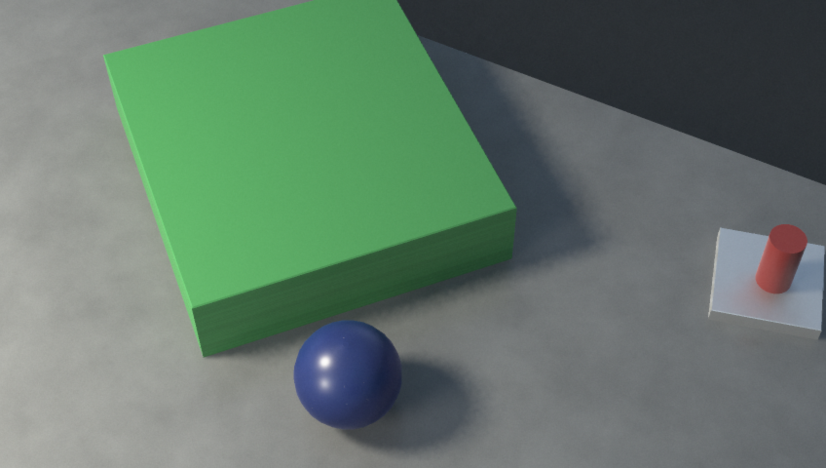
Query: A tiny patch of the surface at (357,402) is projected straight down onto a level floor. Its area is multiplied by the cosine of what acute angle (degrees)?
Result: 63
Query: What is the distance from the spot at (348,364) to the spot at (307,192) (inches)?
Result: 5.6
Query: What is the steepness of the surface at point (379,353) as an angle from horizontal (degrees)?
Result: 37
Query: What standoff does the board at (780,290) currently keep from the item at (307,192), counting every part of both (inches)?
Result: 5.4
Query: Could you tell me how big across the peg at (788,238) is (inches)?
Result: 0.9
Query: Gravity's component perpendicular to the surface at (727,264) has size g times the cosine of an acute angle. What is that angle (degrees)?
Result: 0
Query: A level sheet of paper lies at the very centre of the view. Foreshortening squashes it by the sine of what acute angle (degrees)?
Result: 52
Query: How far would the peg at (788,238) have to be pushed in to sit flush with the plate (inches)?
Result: 1.7
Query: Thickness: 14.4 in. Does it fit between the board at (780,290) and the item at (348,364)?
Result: No.
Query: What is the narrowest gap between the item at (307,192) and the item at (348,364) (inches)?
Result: 1.3
